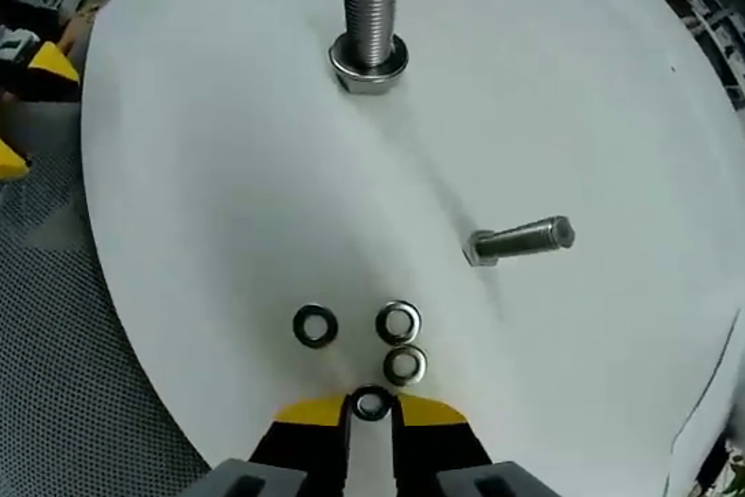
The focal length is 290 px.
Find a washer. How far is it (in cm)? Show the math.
Pixel: (393, 307)
Endpoints: (382, 339), (415, 306)
Size in pixels = √((415 − 382)² + (339 − 306)²) = 47 px
Real size ≈ 2.0 cm
Depth = focal length × real size ÷ size in pixels = 290 × 2.0 ÷ 47 = 12.3 cm
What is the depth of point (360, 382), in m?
0.124
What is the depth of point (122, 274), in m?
0.126
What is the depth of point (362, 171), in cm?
12.3
